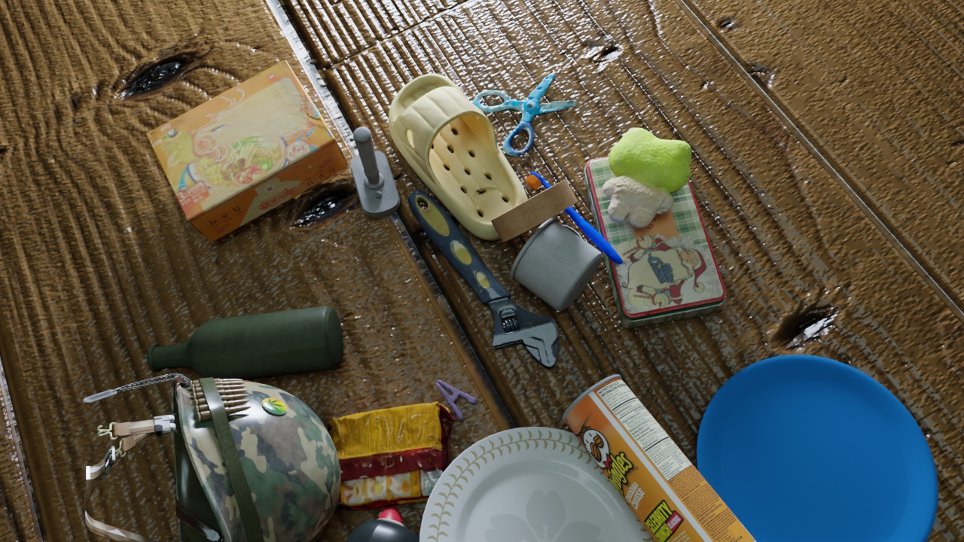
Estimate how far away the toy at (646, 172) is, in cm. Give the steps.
Edge pixels: (641, 127), (641, 227)
Real size across the view ≈ 11.1 cm
Size in the image = 227 − 127 = 100 px
Focal length ≈ 690 px
Distance from the camera = focal length × real size / size in the image = 690 × 11.1 / 100 = 76.6 cm
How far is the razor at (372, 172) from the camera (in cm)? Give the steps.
Edge pixels: (357, 128), (384, 217)
Real size across the view ≈ 11.0 cm
Size in the image = √((384 − 357)² + (217 − 128)²) = 93 px
Distance from the camera = focal length × real size / size in the image = 690 × 11.0 / 93 = 81.6 cm
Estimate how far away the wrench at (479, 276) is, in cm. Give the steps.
Edge pixels: (408, 201), (557, 356)
Real size across the view ≈ 24.8 cm
Size in the image = √((557 − 408)² + (356 − 201)²) = 215 px
Distance from the camera = focal length × real size / size in the image = 690 × 24.8 / 215 = 79.6 cm
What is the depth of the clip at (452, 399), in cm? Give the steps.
Edge pixels: (437, 380), (463, 420)
Real size across the view ≈ 5.2 cm
Size in the image = √((463 − 437)² + (420 − 380)²) = 48 px
Distance from the camera = focal length × real size / size in the image = 690 × 5.2 / 48 = 74.8 cm
